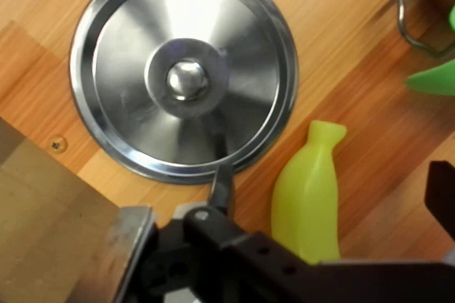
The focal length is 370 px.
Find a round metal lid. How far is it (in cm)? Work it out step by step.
Position in the image: (244, 50)
Endpoints: (69, 71), (297, 71)
Size in the image = 297 − 69 = 228 px
Physical size ≈ 9.8 cm
Depth = focal length × physical size ÷ size in the image = 370 × 9.8 ÷ 228 = 15.9 cm
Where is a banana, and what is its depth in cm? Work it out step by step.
Position in the image: (305, 197)
Endpoints: (273, 190), (337, 193)
Size in the image = √((337 − 273)² + (193 − 190)²) = 64 px
Physical size ≈ 3.0 cm
Depth = focal length × physical size ÷ size in the image = 370 × 3.0 ÷ 64 = 17.3 cm
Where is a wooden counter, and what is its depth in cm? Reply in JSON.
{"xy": [367, 85], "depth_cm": 17.8}
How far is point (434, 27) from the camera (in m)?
0.173
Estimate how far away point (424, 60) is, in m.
0.178
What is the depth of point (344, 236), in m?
0.197
